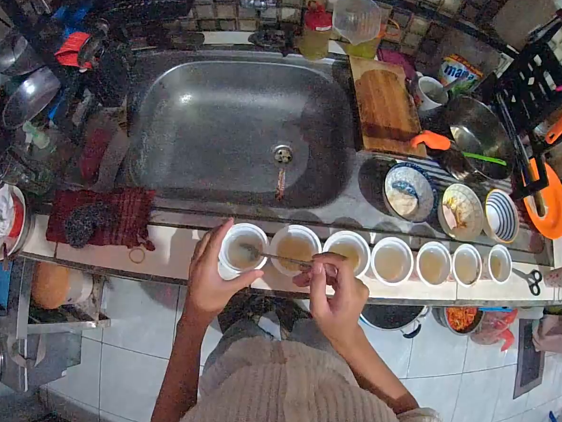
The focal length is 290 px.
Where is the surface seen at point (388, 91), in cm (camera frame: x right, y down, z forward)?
(22.8, -25.4, 54.9)

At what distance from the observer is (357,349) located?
0.322 meters

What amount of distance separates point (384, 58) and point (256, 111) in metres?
0.361

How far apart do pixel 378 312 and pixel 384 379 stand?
34.05 inches

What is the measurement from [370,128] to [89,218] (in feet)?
1.814

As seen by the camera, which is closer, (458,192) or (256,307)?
(458,192)

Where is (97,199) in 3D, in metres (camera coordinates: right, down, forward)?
(-0.345, -0.030, 0.475)

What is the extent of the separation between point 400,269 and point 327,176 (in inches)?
9.75

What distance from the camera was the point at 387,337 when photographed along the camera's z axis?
4.100 ft

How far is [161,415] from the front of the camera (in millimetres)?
309

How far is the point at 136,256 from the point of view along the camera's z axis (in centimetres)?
46.3

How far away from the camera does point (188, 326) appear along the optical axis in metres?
0.342

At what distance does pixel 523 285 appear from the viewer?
0.501m

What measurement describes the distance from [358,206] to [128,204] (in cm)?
42.2

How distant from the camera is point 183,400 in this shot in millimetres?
323

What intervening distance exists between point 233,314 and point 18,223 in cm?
96.2

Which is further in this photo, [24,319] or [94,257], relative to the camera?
[24,319]

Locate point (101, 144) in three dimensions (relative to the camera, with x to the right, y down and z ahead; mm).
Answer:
(-363, -147, 507)

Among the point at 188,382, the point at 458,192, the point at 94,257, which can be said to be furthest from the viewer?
the point at 458,192

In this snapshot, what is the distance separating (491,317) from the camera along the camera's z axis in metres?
1.235

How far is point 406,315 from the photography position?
1.146 m

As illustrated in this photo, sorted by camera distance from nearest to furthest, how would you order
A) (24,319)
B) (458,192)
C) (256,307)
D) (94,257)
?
(94,257)
(458,192)
(24,319)
(256,307)
